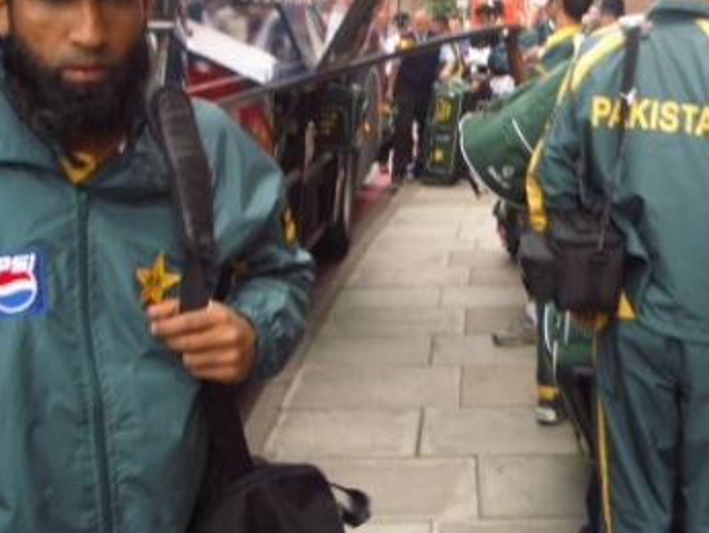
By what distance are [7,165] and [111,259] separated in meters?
0.20

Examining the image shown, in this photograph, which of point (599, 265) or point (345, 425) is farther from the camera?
point (345, 425)

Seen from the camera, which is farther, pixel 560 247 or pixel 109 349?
pixel 560 247

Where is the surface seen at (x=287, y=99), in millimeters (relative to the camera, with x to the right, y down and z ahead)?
(-350, -880, 7182)

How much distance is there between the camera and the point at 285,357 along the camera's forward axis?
2.17 meters

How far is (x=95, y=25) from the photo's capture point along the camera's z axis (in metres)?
2.02

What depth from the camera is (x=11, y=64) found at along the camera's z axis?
2.04 m

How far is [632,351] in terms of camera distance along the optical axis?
3357mm

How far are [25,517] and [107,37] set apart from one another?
697 mm

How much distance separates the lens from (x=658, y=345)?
330 cm

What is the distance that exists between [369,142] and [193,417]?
9.76m

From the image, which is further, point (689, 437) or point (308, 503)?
point (689, 437)

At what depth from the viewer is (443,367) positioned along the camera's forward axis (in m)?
6.88

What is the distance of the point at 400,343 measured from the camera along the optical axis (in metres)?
7.42

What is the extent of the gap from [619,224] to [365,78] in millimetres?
7651

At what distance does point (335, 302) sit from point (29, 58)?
21.3ft

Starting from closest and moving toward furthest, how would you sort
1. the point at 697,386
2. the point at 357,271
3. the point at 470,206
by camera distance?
the point at 697,386, the point at 357,271, the point at 470,206

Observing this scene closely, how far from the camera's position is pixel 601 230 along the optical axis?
3.32 m

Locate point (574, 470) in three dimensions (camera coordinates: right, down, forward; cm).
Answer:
(86, 79, 531)

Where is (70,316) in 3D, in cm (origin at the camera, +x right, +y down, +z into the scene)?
(-40, 7, 197)

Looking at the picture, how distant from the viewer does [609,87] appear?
3.34 metres

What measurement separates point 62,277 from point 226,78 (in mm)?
3792

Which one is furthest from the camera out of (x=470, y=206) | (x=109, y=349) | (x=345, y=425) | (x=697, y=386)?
(x=470, y=206)
